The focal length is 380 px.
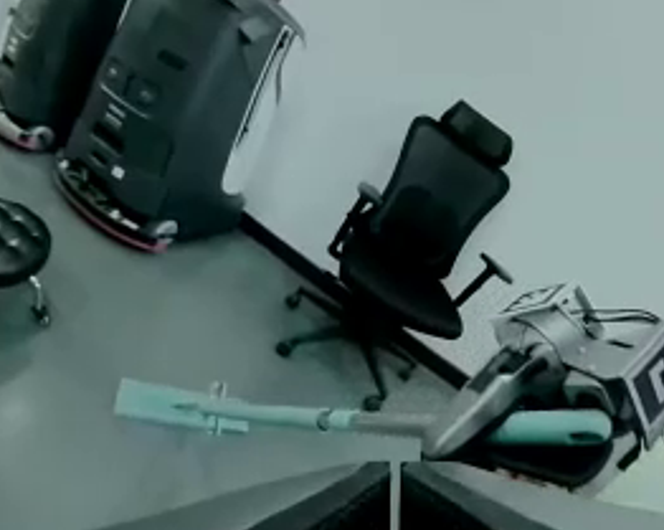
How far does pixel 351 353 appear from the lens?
1.682 meters

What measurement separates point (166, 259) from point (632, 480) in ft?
10.731

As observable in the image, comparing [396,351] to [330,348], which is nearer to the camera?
[330,348]

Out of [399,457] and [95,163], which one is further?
[95,163]

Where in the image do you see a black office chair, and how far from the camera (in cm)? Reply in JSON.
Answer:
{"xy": [419, 239], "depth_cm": 164.4}

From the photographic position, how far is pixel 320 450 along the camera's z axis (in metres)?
1.131

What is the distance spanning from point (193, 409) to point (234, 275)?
0.854 m

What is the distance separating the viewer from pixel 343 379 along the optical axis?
1502mm

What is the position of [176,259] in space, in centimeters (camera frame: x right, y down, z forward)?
(-66.6, -2.3, 160.6)

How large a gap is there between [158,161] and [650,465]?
427.8 centimetres

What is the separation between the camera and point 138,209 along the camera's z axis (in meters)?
1.445

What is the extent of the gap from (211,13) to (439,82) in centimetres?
99.3

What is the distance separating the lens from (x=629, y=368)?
0.599ft

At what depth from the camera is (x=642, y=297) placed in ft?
4.871

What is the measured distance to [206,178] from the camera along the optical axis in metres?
1.622

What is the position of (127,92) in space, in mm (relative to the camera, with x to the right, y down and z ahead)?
(-780, -647, 1326)

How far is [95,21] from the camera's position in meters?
1.495

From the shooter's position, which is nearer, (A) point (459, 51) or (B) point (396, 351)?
(A) point (459, 51)
